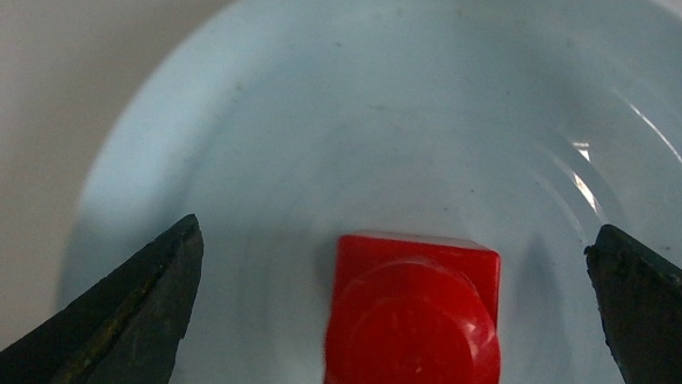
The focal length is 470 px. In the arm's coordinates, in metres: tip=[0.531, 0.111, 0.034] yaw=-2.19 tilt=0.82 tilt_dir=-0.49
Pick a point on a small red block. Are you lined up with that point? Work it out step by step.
Small red block: at (413, 317)
Spot straight below the gripper: (399, 239)
Error right in the picture ≈ 0.004 m
Error up in the picture ≈ -0.014 m
Picture right, in the arm's axes = (cos(yaw), sin(yaw)) = (cos(-2.19), sin(-2.19)) = (-0.580, -0.814)
Picture up, in the arm's axes = (-sin(yaw), cos(yaw)) = (0.814, -0.580)
Move = error right × picture right + error up × picture up = 0.004 × (-0.580, -0.814) + (-0.014) × (0.814, -0.580) = (-0.014, 0.005) m
New position = tip + move = (0.531, 0.111) + (-0.014, 0.005) = (0.517, 0.116) m
Distance to move = √((-0.014)² + 0.005²) = 0.015 m
Lined up (within 0.02 m)? 0.015 < 0.02, so yes
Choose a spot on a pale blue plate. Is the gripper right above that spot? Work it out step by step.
Pale blue plate: at (380, 71)
Spot straight below the gripper: (399, 239)
Error right in the picture ≈ -0.004 m
Error up in the picture ≈ 0.047 m
Picture right, in the arm's axes = (cos(yaw), sin(yaw)) = (cos(-2.19), sin(-2.19)) = (-0.580, -0.814)
Picture up, in the arm's axes = (-sin(yaw), cos(yaw)) = (0.814, -0.580)
Move = error right × picture right + error up × picture up = -0.004 × (-0.580, -0.814) + 0.047 × (0.814, -0.580) = (0.041, -0.024) m
New position = tip + move = (0.531, 0.111) + (0.041, -0.024) = (0.572, 0.087) m
Distance to move = √(0.041² + (-0.024)²) = 0.048 m
Lined up (within 0.02 m)? 0.048 ≥ 0.02, so no
